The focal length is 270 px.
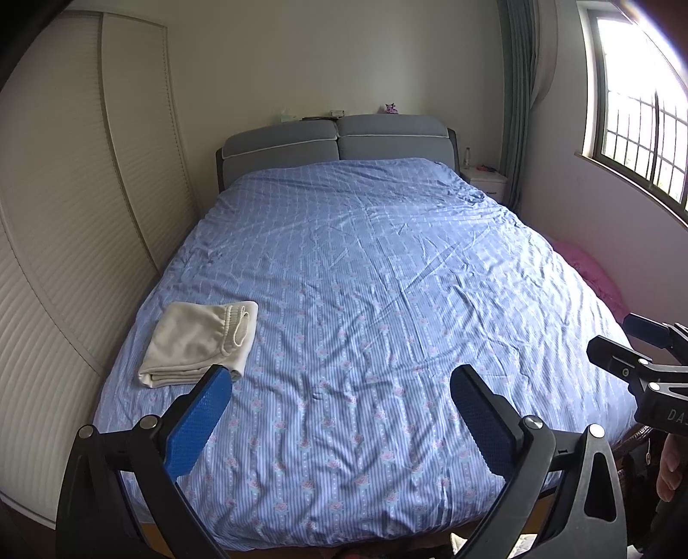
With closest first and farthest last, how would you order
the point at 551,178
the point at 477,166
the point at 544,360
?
the point at 544,360
the point at 551,178
the point at 477,166

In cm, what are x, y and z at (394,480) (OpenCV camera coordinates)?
(9.6, 33.3, 37.8)

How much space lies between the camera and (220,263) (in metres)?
0.909

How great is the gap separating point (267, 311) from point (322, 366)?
0.776 feet

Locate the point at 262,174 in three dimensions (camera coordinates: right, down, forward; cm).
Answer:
(-51.3, -77.7, 157.3)

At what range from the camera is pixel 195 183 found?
2.005 metres

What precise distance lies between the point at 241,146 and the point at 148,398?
1.809 metres

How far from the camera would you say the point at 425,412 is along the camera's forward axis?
1.519 ft

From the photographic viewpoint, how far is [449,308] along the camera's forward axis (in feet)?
2.151

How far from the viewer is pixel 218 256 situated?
37.58 inches

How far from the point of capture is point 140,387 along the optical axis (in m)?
0.522

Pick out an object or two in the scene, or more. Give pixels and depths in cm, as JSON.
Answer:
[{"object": "blue bedspread", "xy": [366, 300], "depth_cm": 70.0}, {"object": "cream pants", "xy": [201, 341], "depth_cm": 58.4}]

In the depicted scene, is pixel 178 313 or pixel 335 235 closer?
pixel 178 313

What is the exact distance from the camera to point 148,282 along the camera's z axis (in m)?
1.440

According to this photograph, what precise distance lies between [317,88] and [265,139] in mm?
603

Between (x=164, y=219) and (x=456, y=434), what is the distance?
6.997 ft

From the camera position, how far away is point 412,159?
157.5 centimetres

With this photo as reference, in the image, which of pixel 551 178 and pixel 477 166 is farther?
pixel 477 166
